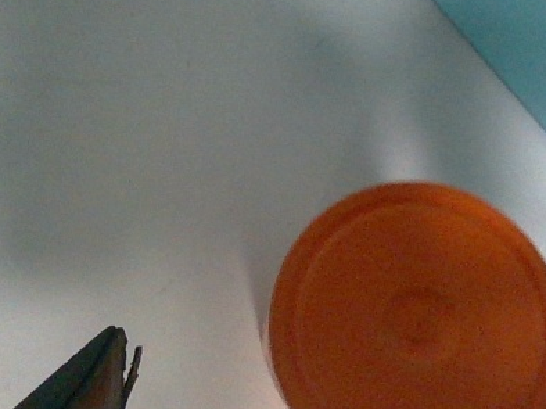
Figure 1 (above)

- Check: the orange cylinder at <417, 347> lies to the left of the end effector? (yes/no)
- No
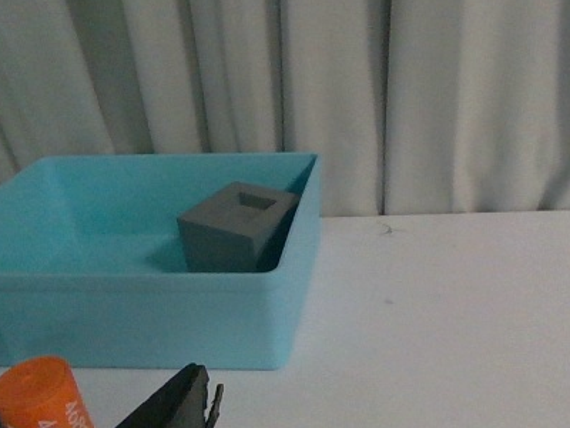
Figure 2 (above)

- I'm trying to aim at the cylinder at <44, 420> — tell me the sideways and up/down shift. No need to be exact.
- Left: 21 cm / down: 20 cm
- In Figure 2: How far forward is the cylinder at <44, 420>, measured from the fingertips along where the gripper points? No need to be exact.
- 17 cm
